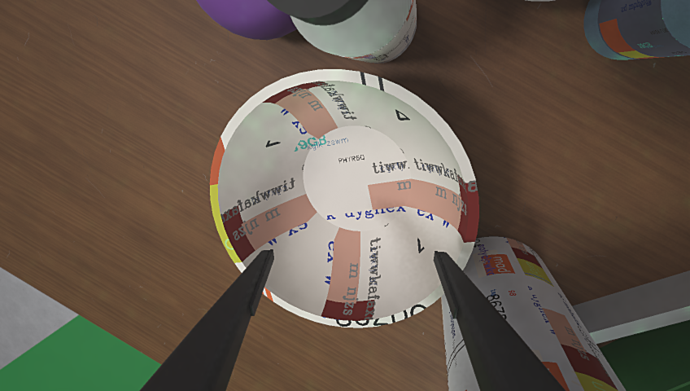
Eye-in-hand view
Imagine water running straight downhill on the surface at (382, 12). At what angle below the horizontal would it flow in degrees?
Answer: 72 degrees
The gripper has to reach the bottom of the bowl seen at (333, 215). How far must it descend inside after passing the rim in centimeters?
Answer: 6 centimetres
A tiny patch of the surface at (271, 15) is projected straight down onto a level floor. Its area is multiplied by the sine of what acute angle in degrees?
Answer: 28 degrees
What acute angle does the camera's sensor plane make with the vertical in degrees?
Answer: 67 degrees
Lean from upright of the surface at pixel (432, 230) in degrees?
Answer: 29 degrees
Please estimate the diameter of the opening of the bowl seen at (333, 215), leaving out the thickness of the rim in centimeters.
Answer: 12 centimetres
